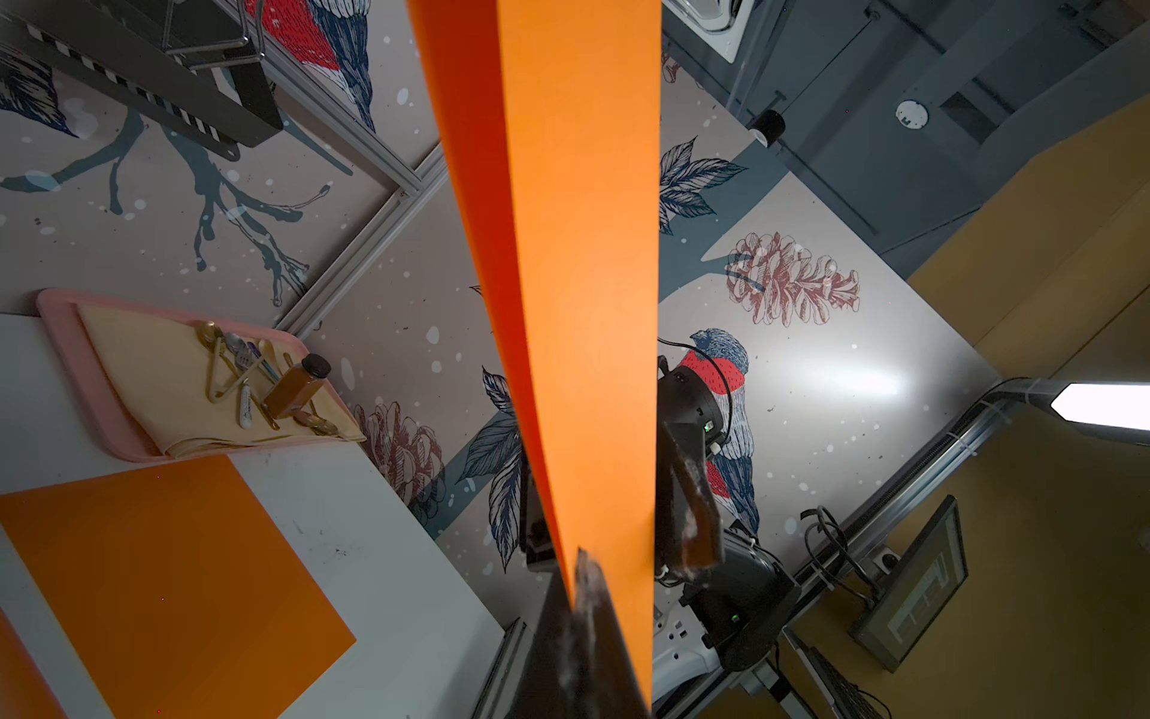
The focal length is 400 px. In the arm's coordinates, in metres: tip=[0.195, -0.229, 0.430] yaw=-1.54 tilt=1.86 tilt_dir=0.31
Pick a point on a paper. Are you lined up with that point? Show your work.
Paper: at (579, 280)
Where the gripper would land if it went straight down: below the image
Gap right in the image ~ -0.043 m
Gap up in the image ~ -0.015 m, ignoring height (the point only appears above the landing spot because of the viewpoint)
Image right, in the arm's axes = (cos(yaw), sin(yaw)) = (cos(-1.54), sin(-1.54)) = (0.031, -1.000)
Image up, in the arm's axes = (-sin(yaw), cos(yaw)) = (1.000, 0.031)
Move = gap right * image right + gap up * image up = -0.043 * (0.031, -1.000) + (-0.015) * (1.000, 0.031) = (-0.016, 0.043) m
Target = tip + move = (0.195, -0.229) + (-0.016, 0.043) = (0.179, -0.186) m
Length of the move = sqrt((-0.016)**2 + 0.043**2) = 0.046 m
Lined up (within 0.02 m)? 0.046 >= 0.02, so no
